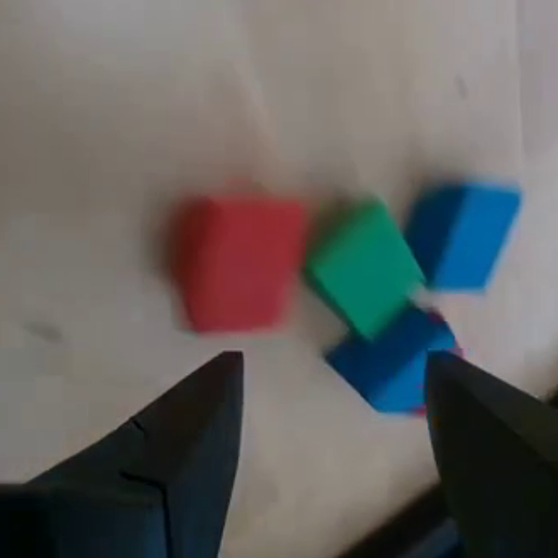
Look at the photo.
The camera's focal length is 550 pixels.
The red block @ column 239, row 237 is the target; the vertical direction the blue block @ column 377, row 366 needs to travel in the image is up.
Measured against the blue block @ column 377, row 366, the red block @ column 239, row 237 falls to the left in the image.
